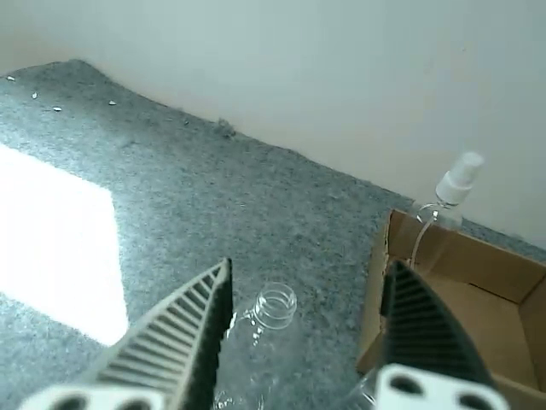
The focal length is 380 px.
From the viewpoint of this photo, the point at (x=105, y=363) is 8 centimetres away.
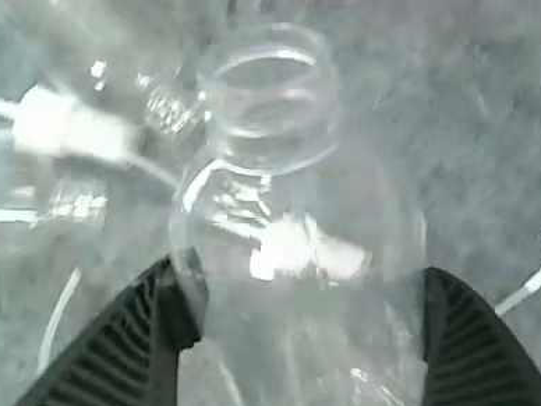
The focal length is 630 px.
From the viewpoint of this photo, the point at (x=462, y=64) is 24 centimetres away.
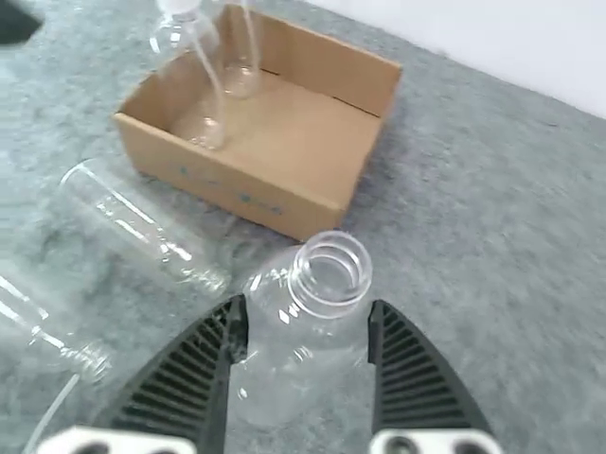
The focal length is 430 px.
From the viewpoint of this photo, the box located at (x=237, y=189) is 28 centimetres away.
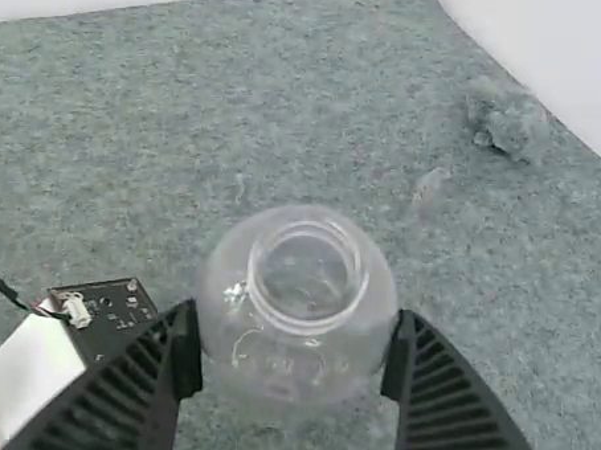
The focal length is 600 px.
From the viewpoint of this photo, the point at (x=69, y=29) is 50 centimetres away.
